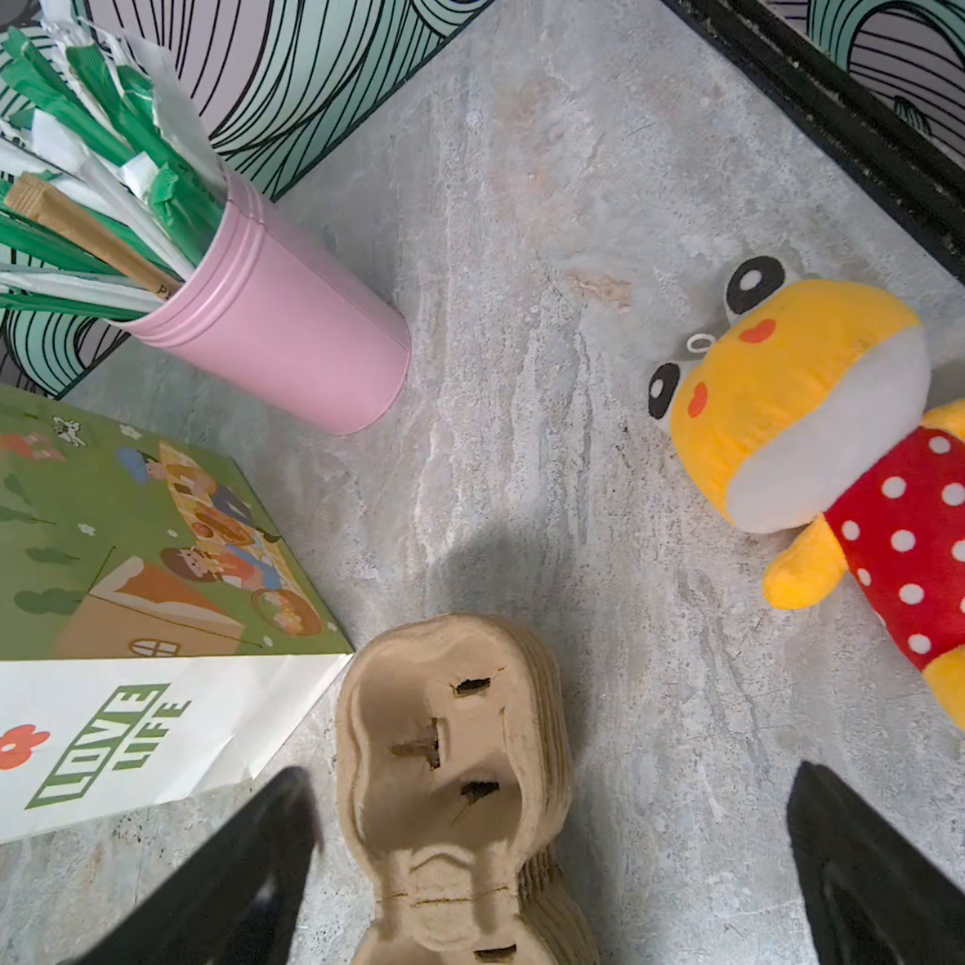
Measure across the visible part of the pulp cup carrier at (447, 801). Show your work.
Actual size ≈ 10.9 cm
Edges: (339, 809), (572, 793)
Size in pixels = sqrt((572 - 339)^2 + (809 - 793)^2) = 234 px
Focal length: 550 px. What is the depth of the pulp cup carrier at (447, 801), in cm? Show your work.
Distance = focal length * actual size / size in pixels = 550 * 10.9 / 234 = 25.6 cm
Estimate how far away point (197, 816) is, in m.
0.08
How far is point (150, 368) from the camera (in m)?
0.53
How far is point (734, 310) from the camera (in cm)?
27.4
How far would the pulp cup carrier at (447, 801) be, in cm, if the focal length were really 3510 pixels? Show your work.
Distance = focal length * actual size / size in pixels = 3510 * 10.9 / 234 = 163.5 cm
